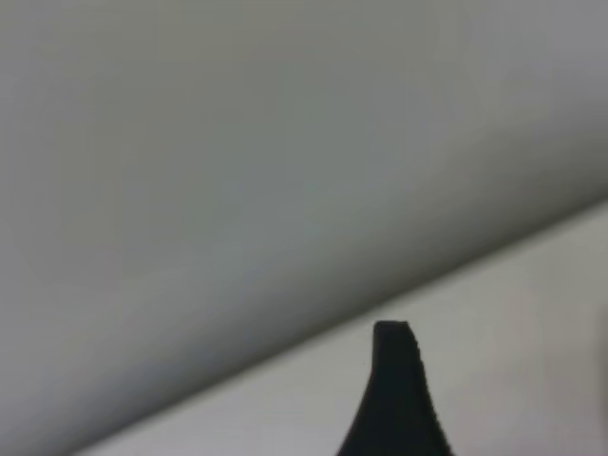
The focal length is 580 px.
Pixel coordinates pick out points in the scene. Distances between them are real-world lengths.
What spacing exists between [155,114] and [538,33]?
0.291m

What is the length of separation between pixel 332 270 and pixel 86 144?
25.5 centimetres

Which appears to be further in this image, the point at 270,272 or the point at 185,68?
the point at 270,272

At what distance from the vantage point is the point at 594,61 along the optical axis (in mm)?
490

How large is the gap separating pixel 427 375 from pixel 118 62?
0.337m

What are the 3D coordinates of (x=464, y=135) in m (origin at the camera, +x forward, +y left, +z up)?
(0.485, -0.128, 0.083)

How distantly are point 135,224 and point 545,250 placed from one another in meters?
0.359

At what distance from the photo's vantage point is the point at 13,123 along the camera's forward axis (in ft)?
1.083

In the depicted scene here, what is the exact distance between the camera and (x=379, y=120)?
43.2cm

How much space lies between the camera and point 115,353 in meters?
0.497

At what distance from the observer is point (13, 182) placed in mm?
356

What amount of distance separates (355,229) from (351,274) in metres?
0.060

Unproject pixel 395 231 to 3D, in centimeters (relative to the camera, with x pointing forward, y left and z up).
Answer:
(53.4, -7.8, 0.3)

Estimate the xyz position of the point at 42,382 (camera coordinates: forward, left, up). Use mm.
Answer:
(487, 222, -122)

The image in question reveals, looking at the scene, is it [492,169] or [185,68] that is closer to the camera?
[185,68]

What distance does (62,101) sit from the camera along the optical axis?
330 millimetres

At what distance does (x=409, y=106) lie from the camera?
436 millimetres

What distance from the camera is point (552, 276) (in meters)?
0.514

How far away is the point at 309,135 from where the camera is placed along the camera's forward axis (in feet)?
1.350

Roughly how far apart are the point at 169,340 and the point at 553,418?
0.319m

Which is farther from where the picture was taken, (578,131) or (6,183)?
(578,131)
